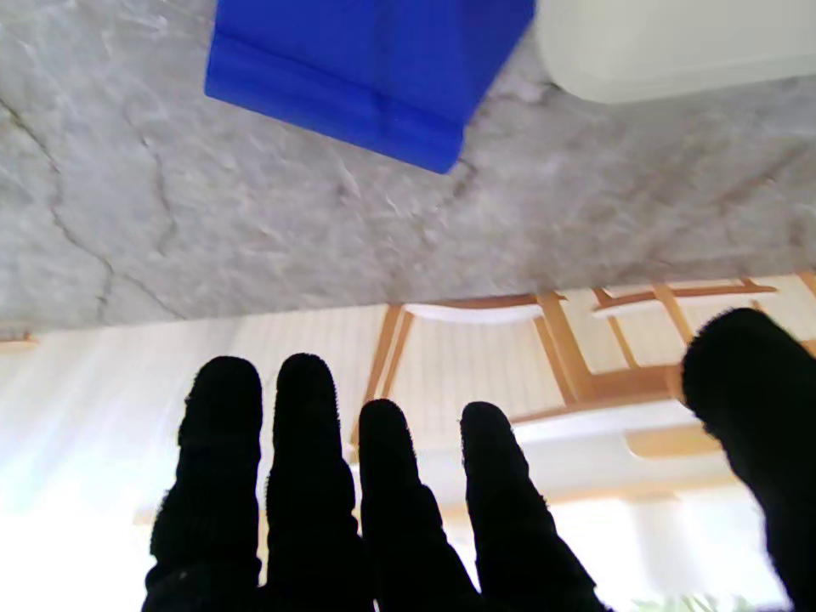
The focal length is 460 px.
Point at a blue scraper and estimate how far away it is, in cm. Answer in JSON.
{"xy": [370, 67], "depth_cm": 19.5}
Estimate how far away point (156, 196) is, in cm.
27.4
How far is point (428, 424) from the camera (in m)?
0.352
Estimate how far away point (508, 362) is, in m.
0.380
